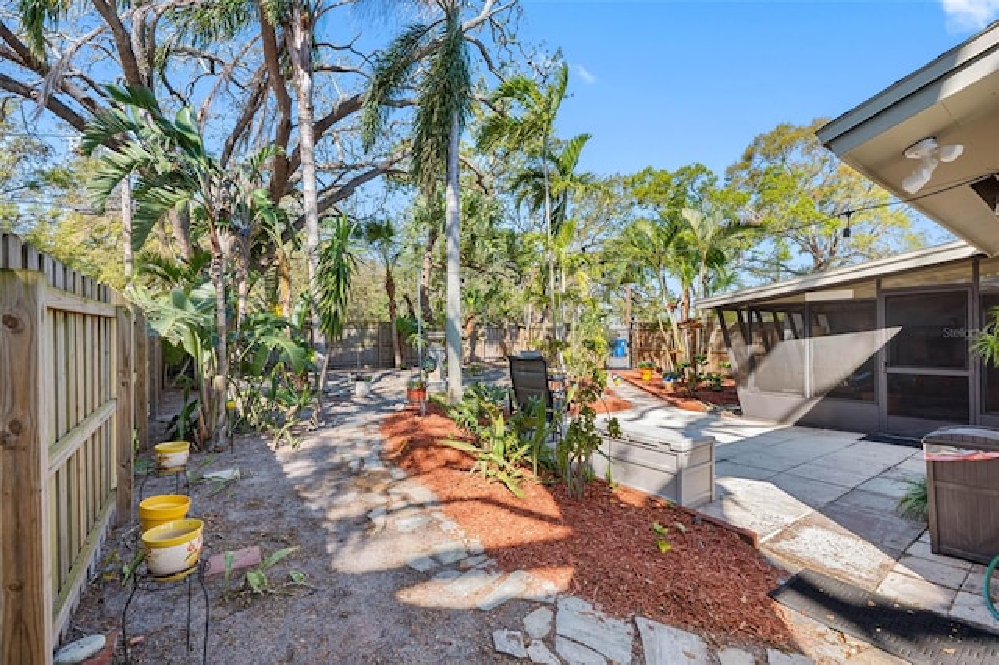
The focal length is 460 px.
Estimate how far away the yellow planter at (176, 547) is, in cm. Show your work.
Endpoints: (141, 540), (204, 540)
Real size ≈ 29.3 cm
Size in the image = 204 - 141 = 63 px
Depth = focal length * real size / size in the image = 460 * 29.3 / 63 = 213.9 cm
